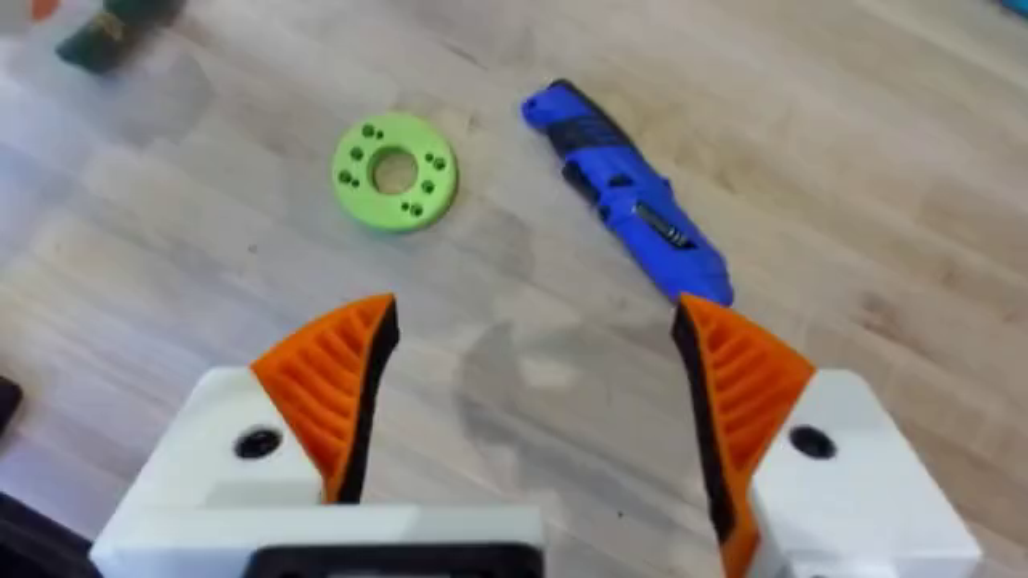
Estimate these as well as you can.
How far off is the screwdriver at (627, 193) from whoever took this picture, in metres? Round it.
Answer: About 0.41 m.
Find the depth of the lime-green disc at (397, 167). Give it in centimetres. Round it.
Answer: Close to 45 cm.
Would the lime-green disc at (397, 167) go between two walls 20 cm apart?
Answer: Yes
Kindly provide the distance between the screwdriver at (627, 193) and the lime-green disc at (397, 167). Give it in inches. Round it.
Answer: ~7 in
